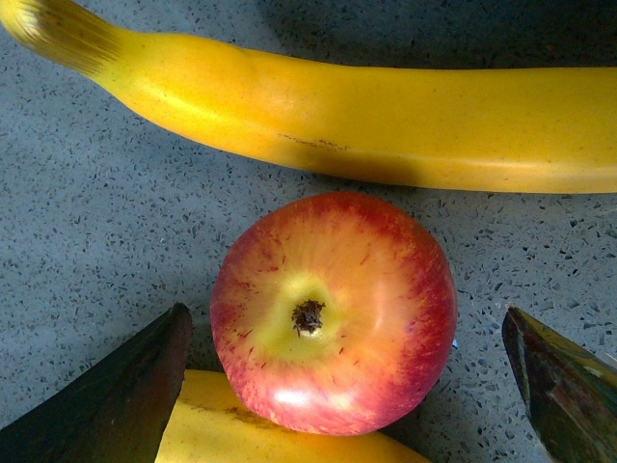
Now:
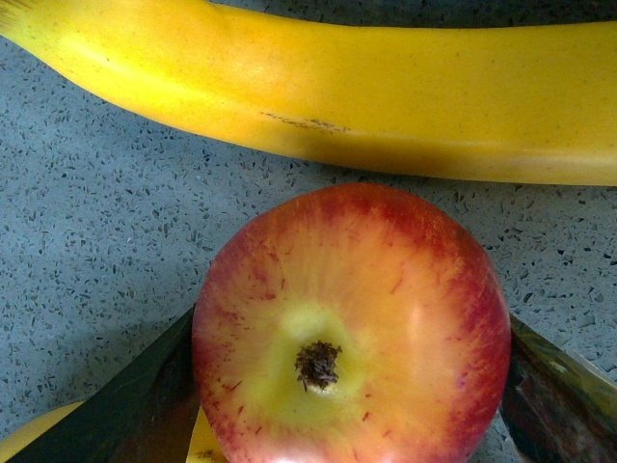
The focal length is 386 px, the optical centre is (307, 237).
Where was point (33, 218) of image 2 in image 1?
[78, 222]
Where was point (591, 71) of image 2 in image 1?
[534, 105]
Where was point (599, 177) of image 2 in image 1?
[546, 185]
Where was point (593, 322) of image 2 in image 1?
[551, 306]
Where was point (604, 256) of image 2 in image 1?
[560, 252]
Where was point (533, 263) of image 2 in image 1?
[503, 258]
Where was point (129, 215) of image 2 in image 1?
[162, 219]
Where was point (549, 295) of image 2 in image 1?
[516, 284]
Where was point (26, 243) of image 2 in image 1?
[71, 243]
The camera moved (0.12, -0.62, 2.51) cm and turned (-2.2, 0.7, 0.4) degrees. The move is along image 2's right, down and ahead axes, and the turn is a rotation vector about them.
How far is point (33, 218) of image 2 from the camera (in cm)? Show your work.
Same point in image 1: (78, 222)
Lens distortion: small
Corrected for the turn = (78, 222) rotated by (2.2, -0.7, -0.4) degrees = (71, 209)
Shift in x = 71 - 33 = 38 px
Pixels from centre = 71 - 307 = -236 px
Depth = (focal length * move right - pixels from centre * move ahead) / shift = (386 * 0.12 - (-236) * 2.51) / 38 = (46.32 - (-592.36)) / 38 = 638.68 / 38 = 16.8 cm
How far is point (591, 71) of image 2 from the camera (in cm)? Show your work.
Same point in image 1: (534, 105)
Lens distortion: small
Corrected for the turn = (534, 105) rotated by (2.2, -0.7, -0.4) degrees = (530, 88)
Shift in x = 530 - 591 = -61 px
Pixels from centre = 530 - 307 = 223 px
Depth = (focal length * move right - pixels from centre * move ahead) / shift = (386 * 0.12 - 223 * 2.51) / (-61) = (46.32 - 559.73) / (-61) = -513.41 / (-61) = 8.4 cm
